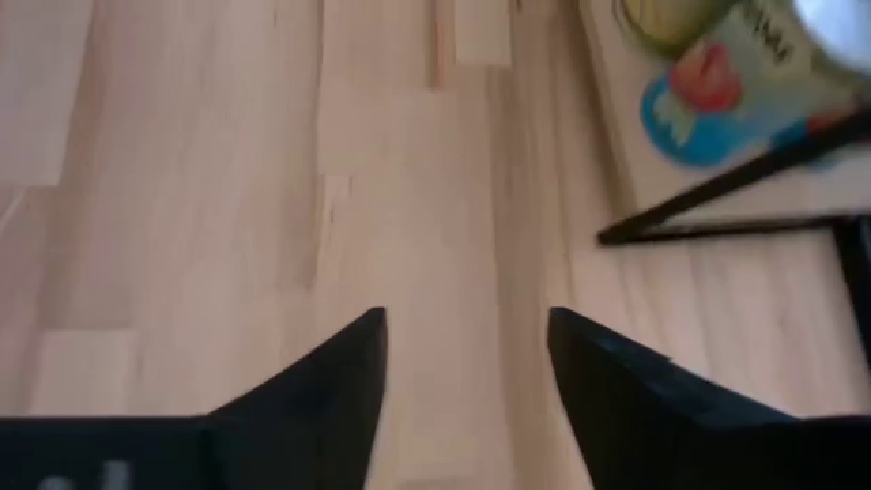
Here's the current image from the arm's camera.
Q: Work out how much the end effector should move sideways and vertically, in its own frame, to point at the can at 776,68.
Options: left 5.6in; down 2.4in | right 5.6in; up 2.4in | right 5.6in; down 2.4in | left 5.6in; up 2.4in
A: right 5.6in; up 2.4in
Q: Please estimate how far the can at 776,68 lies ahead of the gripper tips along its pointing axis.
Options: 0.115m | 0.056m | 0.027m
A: 0.115m
